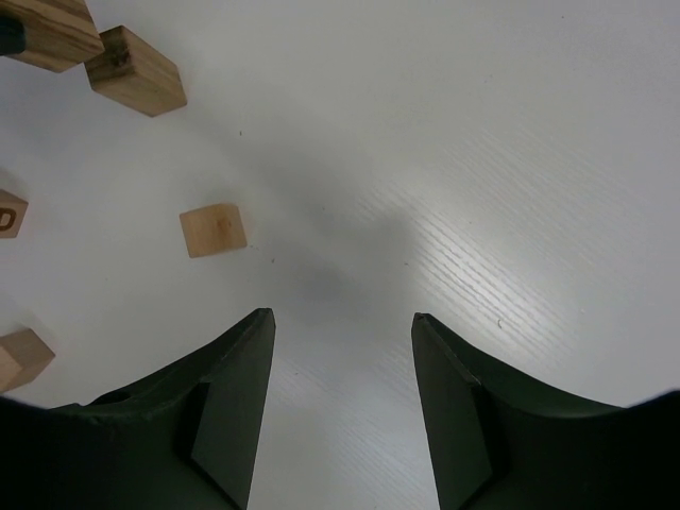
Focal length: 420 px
the lettered wooden cube at 24,353 along-axis offset from the gripper tips:
2.6 in.
hand lateral shift for the lettered wooden cube at 24,353:
Left: 9.0 in.
the long streaked wood block at 62,37 L/R of the gripper:
Left.
approach-axis distance from fingertips to the long streaked wood block at 62,37:
4.5 in.
